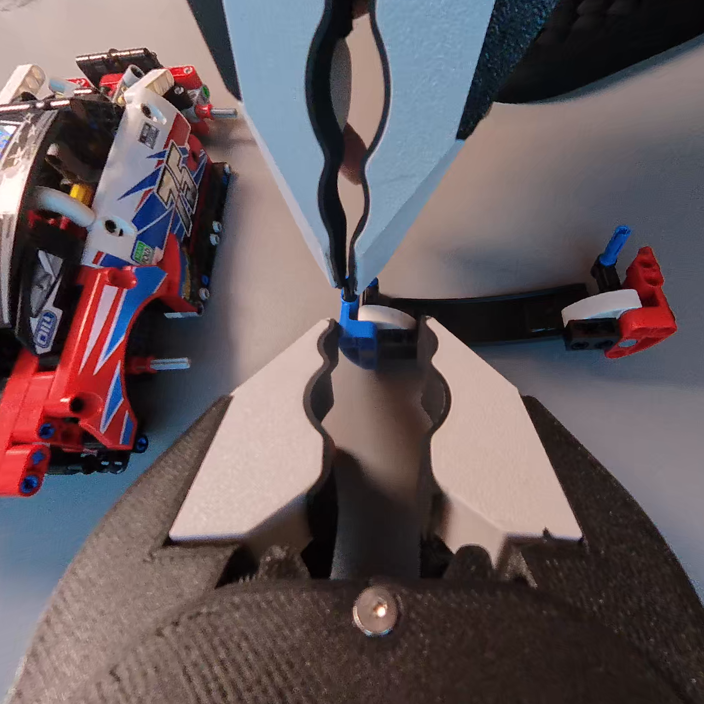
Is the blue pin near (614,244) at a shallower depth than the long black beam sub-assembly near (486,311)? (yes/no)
Yes

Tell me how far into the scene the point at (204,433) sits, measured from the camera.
85 mm

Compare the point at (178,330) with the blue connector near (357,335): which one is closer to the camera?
The blue connector near (357,335)

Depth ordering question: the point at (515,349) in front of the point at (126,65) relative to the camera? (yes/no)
Yes

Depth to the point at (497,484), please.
70 mm

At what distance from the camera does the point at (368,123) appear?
218 mm

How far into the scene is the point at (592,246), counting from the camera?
165 mm

